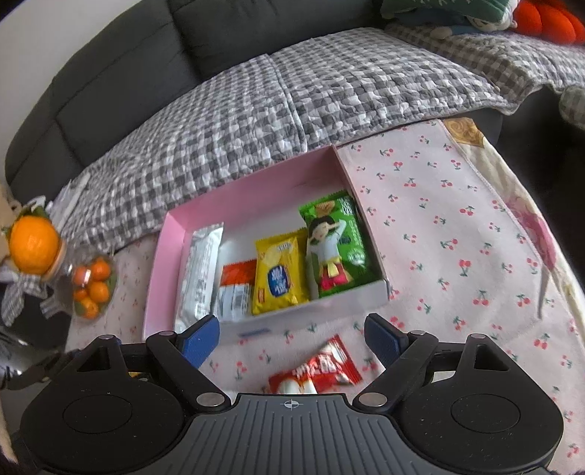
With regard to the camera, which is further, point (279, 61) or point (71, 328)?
point (279, 61)

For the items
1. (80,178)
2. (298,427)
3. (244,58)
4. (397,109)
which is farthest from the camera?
(80,178)

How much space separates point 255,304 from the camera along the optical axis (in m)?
0.255

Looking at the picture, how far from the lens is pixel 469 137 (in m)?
0.298

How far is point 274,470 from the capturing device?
36 mm

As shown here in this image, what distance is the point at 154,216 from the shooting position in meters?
0.400

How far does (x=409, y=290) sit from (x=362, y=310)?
46 millimetres

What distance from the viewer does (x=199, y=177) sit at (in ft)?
1.259

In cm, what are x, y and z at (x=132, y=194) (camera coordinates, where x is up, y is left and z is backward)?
(7.7, 27.3, -41.6)

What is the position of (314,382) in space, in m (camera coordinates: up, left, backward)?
(-0.109, -0.016, -0.189)

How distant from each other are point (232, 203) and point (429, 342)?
1.072ft

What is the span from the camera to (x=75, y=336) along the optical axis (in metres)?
0.385

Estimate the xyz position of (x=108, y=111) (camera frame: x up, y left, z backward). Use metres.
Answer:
(0.430, 0.611, -0.703)

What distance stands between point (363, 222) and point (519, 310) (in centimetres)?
16.6

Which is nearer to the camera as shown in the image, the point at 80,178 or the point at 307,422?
the point at 307,422

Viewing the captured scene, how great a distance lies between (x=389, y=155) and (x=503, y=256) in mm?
193

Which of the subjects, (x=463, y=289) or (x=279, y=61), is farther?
(x=279, y=61)

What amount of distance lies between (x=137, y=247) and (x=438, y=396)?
479 millimetres

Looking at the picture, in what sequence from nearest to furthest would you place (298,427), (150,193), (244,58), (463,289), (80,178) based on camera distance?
(298,427) < (463,289) < (150,193) < (244,58) < (80,178)

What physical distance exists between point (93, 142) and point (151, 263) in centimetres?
70.9

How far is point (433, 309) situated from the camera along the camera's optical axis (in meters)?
0.209

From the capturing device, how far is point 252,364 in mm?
241

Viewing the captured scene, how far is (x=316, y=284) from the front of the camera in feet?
0.818
